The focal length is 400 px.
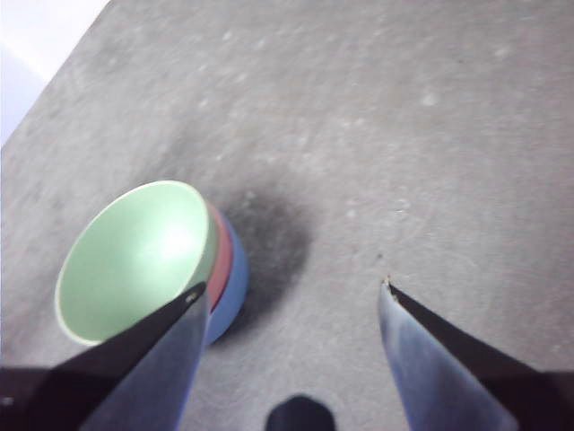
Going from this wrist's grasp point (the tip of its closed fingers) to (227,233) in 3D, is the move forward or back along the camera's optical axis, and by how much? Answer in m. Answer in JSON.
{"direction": "forward", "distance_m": 0.203}

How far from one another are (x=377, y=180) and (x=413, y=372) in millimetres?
321

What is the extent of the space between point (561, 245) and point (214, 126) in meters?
0.422

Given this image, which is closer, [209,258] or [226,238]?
[209,258]

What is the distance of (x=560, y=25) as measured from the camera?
417mm

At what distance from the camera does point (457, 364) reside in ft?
0.272

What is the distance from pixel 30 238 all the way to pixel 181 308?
0.598 meters

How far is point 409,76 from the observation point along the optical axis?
1.515 ft

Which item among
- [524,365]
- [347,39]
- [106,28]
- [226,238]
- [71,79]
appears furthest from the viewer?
[106,28]

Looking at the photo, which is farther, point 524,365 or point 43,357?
point 43,357

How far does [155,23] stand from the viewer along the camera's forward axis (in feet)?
2.528

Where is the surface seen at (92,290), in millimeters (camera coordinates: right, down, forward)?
(-176, 67, 355)

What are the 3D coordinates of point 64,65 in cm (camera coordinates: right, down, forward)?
(-47.6, -30.9, 84.1)

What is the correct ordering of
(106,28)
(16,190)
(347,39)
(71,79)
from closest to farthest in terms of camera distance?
1. (347,39)
2. (16,190)
3. (71,79)
4. (106,28)

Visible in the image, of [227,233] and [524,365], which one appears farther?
[227,233]

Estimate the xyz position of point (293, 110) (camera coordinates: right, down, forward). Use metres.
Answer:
(-0.001, -0.130, 0.508)

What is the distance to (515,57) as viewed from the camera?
1.373 feet

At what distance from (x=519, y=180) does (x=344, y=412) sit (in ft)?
0.806

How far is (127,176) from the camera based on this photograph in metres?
0.573

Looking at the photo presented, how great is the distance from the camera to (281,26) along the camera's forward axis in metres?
0.608

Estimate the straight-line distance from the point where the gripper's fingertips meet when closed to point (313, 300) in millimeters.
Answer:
247

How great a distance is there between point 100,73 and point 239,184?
46.1 cm

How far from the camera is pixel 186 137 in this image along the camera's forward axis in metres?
0.566

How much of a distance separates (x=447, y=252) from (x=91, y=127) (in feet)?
1.958

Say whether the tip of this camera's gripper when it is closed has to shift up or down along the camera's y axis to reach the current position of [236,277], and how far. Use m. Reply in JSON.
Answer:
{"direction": "down", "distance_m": 0.027}

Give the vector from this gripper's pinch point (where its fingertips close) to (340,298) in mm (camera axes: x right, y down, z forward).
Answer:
(42, 50, 231)

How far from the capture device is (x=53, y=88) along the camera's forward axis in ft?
2.642
